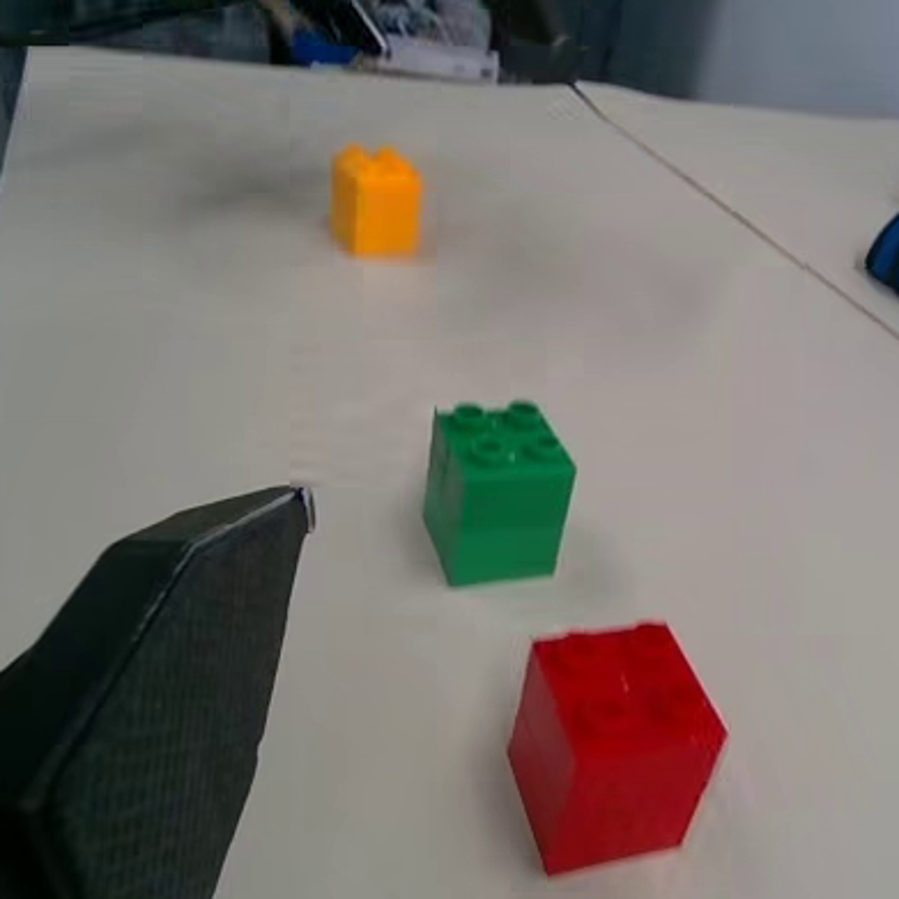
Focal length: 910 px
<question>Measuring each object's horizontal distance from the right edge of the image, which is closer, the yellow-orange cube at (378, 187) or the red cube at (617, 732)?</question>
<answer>the red cube</answer>
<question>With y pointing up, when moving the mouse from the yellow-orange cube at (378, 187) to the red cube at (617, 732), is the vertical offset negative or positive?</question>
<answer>negative</answer>
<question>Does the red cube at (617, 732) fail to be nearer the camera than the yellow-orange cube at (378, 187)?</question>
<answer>no</answer>
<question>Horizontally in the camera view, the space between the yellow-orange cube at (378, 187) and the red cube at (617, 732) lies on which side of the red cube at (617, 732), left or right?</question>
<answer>left</answer>
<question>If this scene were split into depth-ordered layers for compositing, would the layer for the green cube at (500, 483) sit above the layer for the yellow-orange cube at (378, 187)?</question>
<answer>yes</answer>
